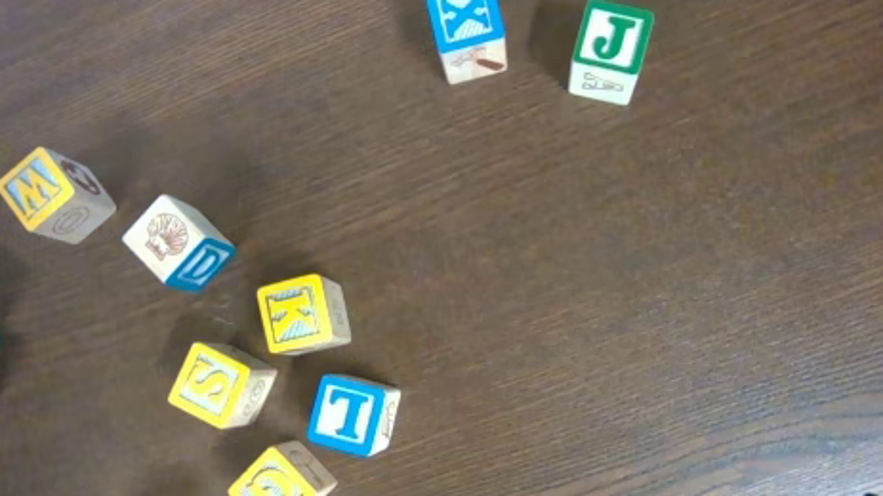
A grasp on the block seen at column 56, row 197 requires a jaw opening of about 4.2 cm.
The camera depth at the block seen at column 56, row 197 is 29.1 cm.
